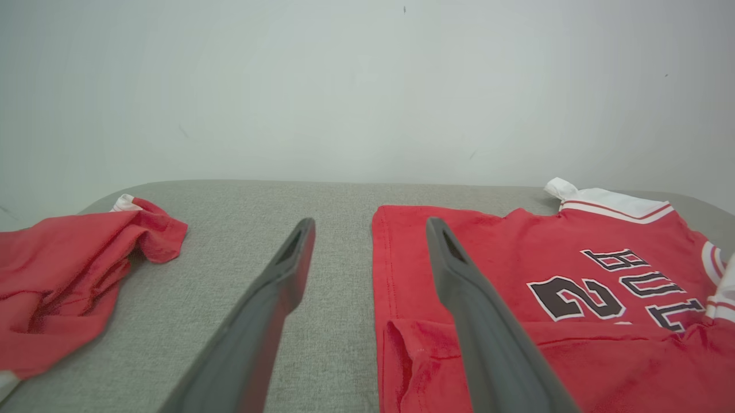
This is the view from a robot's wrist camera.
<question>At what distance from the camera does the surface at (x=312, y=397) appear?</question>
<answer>Around 6.5 inches.</answer>
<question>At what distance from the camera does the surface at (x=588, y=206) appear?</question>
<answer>Around 13.0 inches.</answer>
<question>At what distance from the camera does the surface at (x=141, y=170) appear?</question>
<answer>Around 21.5 inches.</answer>
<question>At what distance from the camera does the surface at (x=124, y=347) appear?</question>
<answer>Around 7.1 inches.</answer>
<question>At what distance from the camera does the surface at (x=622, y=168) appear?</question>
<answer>Around 24.3 inches.</answer>
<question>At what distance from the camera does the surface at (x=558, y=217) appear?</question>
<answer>Around 13.1 inches.</answer>
